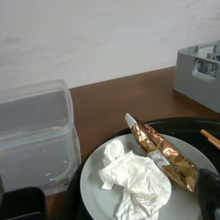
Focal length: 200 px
For a straight-on approach to the plate at (95, 184), shift the end effector 8mm left and 152mm down.
Relative to the gripper, the wrapper at (167, 155) is on the right.
The along-axis distance from the fingertips to the plate at (95, 184) works out to 142mm.
